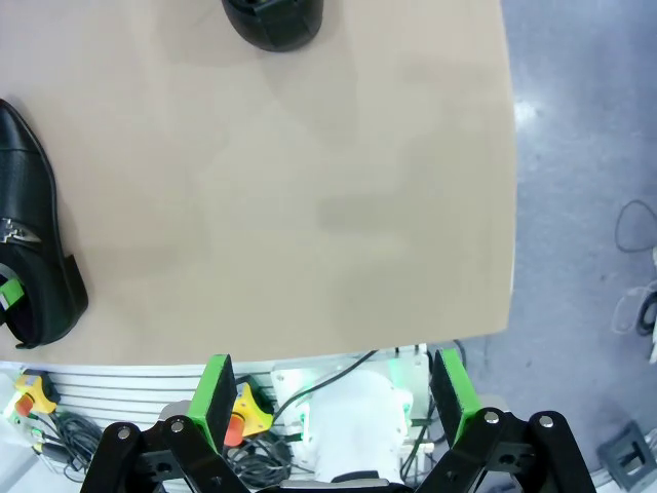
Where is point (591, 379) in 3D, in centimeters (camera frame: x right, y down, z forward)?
(135.5, 64.7, 150.4)

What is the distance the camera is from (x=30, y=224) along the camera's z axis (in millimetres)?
280

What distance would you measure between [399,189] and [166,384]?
20.33 inches

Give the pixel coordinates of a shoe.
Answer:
(36,267)

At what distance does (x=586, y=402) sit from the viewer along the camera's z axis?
156.0cm

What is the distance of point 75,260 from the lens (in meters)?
0.346

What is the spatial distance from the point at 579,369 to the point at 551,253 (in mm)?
704

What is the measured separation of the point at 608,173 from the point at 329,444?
1.417 metres

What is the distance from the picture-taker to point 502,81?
0.910 ft

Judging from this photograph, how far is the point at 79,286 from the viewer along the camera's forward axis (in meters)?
0.347

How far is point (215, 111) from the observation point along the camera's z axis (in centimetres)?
29.3

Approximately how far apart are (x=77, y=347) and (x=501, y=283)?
0.507m

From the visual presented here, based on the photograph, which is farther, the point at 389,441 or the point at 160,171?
the point at 389,441

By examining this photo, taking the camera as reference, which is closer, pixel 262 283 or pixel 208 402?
pixel 208 402

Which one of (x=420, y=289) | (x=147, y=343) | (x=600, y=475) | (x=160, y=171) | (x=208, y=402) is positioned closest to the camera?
(x=208, y=402)

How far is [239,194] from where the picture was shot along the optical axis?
1.050ft

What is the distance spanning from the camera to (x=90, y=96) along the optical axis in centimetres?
28.3

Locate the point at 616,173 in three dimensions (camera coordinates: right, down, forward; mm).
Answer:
(1143, -320, 1143)
